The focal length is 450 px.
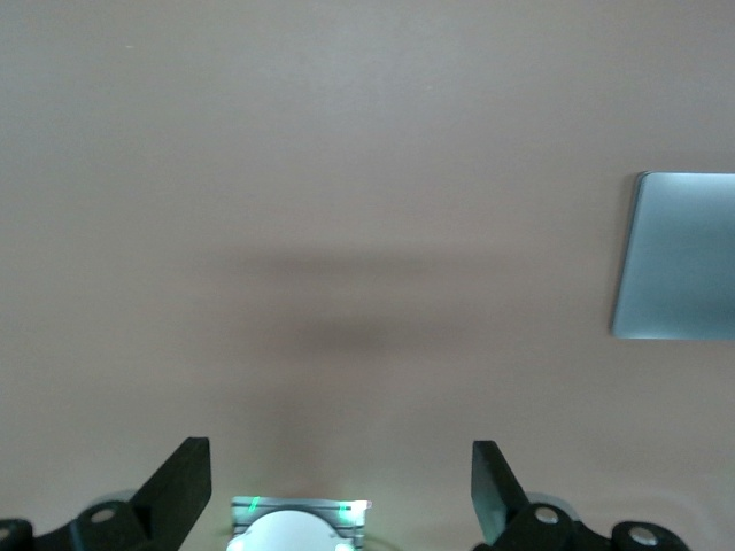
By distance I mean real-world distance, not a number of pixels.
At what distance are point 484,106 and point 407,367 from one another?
0.333 metres

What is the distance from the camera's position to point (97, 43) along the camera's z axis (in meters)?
0.478

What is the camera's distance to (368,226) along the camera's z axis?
0.534m

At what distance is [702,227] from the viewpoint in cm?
52.8

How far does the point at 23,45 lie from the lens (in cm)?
47.9

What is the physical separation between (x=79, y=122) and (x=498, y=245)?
1.663 feet

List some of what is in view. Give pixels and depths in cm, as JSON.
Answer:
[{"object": "laptop", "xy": [679, 258], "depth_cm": 53.8}]

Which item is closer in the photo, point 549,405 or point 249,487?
point 549,405

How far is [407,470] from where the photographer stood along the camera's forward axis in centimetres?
63.1

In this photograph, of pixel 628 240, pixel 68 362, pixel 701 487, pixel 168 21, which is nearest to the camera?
pixel 168 21

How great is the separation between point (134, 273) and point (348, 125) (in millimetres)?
320

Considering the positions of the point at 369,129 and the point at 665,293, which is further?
the point at 665,293

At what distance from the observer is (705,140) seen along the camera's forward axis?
506 millimetres

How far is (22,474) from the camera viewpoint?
0.636m

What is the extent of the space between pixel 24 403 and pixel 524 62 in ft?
2.523

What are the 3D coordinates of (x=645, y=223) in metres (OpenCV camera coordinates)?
(0.328, -0.068, 0.526)

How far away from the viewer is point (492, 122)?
500 mm

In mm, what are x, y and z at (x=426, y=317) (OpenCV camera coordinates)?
(71, 47, 566)
